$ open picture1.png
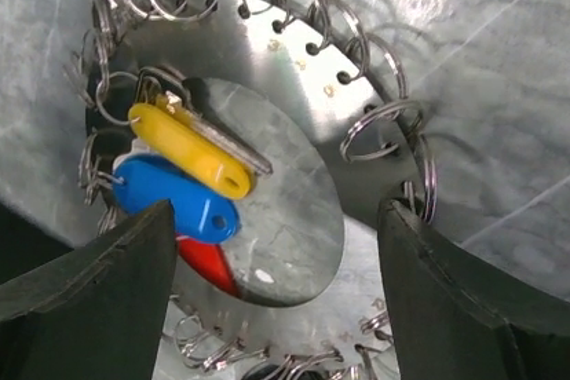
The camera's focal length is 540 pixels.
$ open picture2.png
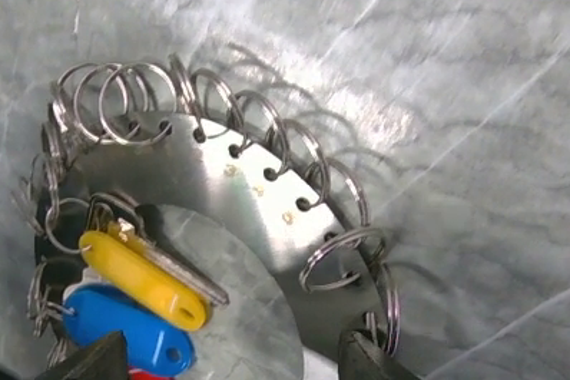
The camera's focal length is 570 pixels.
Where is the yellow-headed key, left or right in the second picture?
left
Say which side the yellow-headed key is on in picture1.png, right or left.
left
